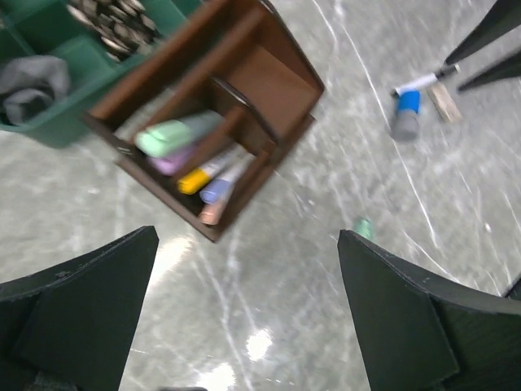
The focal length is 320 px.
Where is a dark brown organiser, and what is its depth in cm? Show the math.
Position in the image: (236, 60)
Opposite edges: (142, 185), (295, 42)
Apparent span = sqrt((295 - 142)**2 + (185 - 42)**2) = 209 px
True span ~ 21.8 cm
Depth = focal length * true span / apparent span = 320 * 21.8 / 209 = 33.4 cm
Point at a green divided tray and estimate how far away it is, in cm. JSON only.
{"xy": [37, 28], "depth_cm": 34.2}
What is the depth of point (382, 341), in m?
0.096
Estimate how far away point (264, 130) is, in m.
0.300
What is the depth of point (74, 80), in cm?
37.9
